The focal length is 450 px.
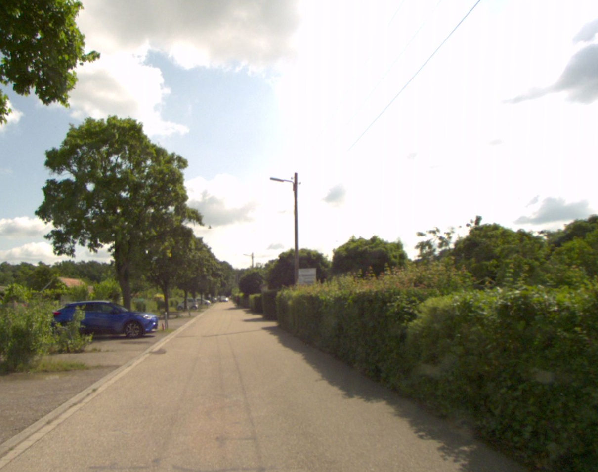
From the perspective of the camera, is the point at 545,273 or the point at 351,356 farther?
the point at 545,273

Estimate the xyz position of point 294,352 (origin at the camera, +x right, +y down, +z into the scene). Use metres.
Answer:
(-0.20, 3.27, 12.46)

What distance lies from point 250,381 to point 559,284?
1173cm

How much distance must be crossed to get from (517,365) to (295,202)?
18.6 meters

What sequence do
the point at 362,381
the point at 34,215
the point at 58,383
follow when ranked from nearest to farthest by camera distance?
1. the point at 362,381
2. the point at 58,383
3. the point at 34,215

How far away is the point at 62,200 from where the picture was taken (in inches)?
723

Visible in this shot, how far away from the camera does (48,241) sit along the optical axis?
1893cm

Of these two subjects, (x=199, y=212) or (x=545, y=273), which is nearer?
(x=545, y=273)

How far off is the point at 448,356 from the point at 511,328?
1.33 meters

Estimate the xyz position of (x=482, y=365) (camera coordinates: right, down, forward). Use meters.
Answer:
(1.96, 1.44, 5.21)

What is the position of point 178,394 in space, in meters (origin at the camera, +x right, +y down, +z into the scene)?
(-2.08, 2.71, 7.24)

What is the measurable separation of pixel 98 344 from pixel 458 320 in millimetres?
13364

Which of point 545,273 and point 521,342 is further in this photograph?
point 545,273

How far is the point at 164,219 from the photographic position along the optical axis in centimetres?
1948

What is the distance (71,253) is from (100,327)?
526 cm

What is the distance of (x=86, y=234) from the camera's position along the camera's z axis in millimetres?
17363

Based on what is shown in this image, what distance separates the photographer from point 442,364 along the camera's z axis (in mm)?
5995

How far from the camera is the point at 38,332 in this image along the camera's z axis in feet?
30.5

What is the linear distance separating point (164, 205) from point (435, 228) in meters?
11.2

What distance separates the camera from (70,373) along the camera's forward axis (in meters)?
9.04

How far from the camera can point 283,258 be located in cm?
2948

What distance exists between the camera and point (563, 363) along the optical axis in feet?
13.2

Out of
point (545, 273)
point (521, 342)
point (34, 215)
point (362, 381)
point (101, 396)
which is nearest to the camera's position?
point (521, 342)
